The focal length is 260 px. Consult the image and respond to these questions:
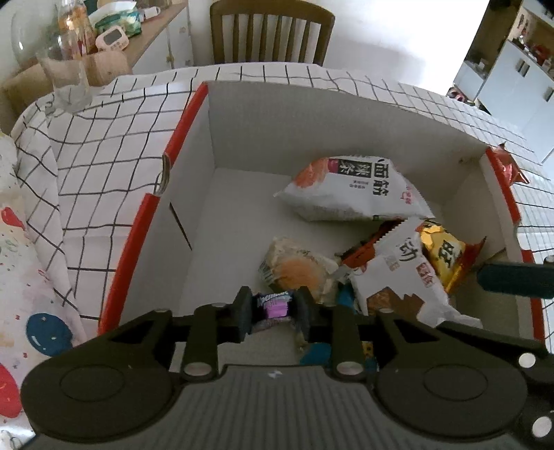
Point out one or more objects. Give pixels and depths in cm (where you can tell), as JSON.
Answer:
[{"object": "wooden chair", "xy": [272, 7], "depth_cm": 65.6}, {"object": "white-and-orange snack bag", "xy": [352, 190], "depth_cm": 20.6}, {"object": "small purple candy packet", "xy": [275, 306], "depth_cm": 12.3}, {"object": "black grid", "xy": [104, 138], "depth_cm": 27.7}, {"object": "yellow foil bag", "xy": [446, 256], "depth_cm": 15.7}, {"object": "clear-wrapped round pastry", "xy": [297, 270]}]

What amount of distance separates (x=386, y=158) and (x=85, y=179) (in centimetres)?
33.4

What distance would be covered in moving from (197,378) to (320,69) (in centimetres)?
46.2

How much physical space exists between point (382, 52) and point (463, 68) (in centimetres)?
198.1

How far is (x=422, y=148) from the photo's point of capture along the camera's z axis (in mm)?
204

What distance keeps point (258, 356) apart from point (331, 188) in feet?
0.479

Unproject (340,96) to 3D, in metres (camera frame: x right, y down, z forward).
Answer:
(0.051, -0.105, 0.179)

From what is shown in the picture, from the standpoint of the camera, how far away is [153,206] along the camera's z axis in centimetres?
12.3

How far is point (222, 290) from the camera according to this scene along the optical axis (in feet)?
0.668

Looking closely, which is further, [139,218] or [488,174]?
[488,174]

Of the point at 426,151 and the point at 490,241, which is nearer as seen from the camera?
the point at 490,241

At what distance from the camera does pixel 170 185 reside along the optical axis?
140 mm

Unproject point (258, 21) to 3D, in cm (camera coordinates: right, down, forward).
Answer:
(-5.9, -76.6, 71.9)

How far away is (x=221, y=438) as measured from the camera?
3.7 cm

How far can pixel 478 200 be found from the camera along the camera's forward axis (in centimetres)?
19.4

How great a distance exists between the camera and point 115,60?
0.312 meters

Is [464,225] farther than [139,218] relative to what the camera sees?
Yes

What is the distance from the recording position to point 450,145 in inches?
7.60
